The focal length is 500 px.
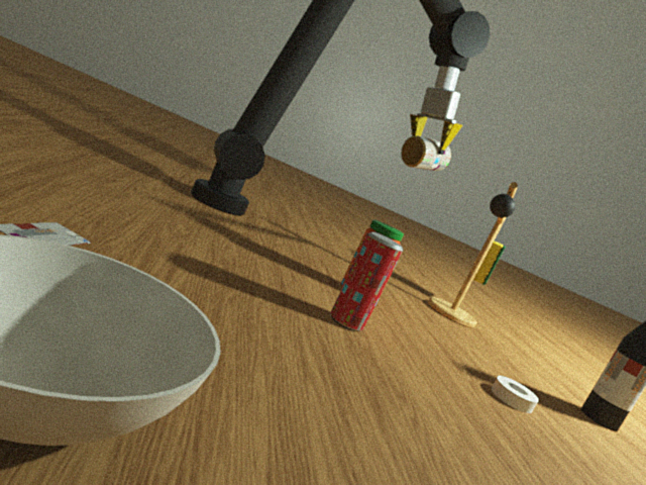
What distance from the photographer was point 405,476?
0.41 metres

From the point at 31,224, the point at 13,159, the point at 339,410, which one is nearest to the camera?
the point at 339,410

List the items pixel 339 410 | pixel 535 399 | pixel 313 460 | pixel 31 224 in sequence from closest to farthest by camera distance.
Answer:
pixel 313 460
pixel 339 410
pixel 31 224
pixel 535 399

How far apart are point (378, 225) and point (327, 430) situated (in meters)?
0.48

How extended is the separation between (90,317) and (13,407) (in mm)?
165

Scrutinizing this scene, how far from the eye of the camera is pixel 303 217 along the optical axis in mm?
1469

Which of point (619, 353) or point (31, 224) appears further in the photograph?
point (619, 353)

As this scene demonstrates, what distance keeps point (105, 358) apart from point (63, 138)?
838 millimetres

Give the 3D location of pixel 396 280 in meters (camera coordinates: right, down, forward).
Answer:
(0.173, 0.089, 1.187)

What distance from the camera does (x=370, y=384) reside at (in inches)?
21.86

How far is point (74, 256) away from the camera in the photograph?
38.5cm

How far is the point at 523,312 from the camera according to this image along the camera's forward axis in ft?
5.29

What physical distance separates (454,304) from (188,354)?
2.675ft

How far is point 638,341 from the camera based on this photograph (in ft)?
2.56

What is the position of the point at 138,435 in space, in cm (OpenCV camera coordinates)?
(-11.7, 12.3, 32.0)

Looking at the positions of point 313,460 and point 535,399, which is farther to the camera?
point 535,399

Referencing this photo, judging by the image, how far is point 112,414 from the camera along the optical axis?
0.802 feet

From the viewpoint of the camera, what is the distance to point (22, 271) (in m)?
0.36

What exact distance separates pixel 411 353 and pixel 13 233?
1.697 feet

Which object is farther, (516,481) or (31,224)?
(31,224)

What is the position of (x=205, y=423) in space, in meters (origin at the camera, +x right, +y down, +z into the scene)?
(-0.085, 0.130, 0.362)

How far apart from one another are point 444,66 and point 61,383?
1066 mm

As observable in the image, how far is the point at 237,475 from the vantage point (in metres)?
0.33
